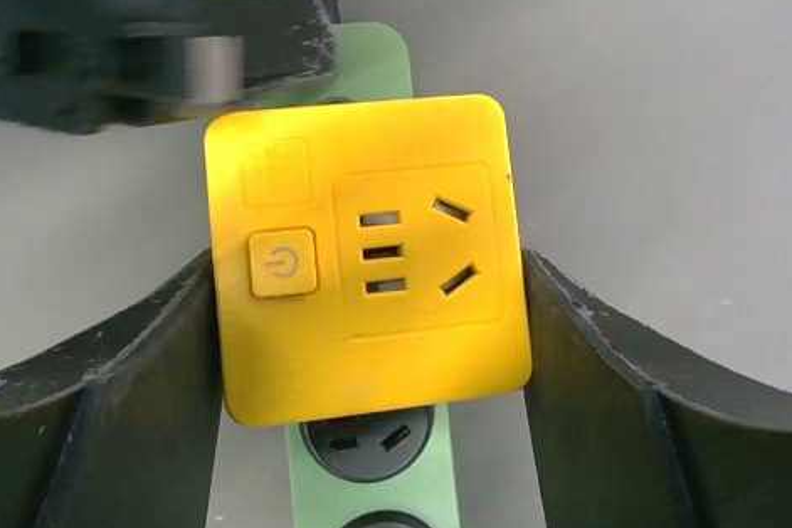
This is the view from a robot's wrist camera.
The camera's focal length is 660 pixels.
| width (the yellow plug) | 0.056 m |
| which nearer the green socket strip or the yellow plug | The yellow plug |
